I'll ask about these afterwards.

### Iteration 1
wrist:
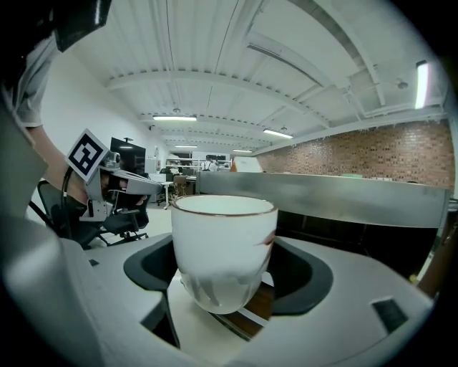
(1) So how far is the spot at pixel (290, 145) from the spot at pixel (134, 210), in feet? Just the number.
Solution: 16.3
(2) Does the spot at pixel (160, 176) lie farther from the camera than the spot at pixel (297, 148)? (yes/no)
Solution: no
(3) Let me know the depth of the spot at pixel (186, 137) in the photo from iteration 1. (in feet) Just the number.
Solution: 14.1

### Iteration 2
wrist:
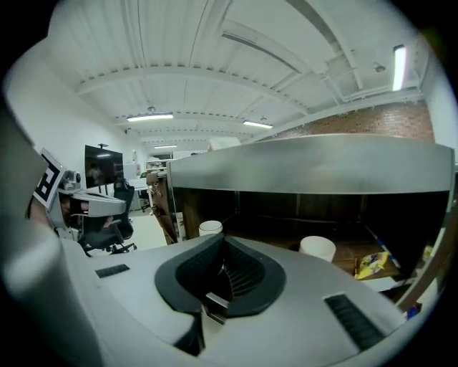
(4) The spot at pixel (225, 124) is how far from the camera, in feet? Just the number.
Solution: 12.7
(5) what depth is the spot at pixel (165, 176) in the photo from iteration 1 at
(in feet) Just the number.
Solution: 10.2
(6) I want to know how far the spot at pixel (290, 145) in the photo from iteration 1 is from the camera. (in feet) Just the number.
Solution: 12.7
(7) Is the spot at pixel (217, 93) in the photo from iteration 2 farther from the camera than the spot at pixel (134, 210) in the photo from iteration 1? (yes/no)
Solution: yes
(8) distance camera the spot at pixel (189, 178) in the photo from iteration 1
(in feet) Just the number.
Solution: 1.6
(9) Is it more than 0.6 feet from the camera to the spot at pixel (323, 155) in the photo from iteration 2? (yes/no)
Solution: no
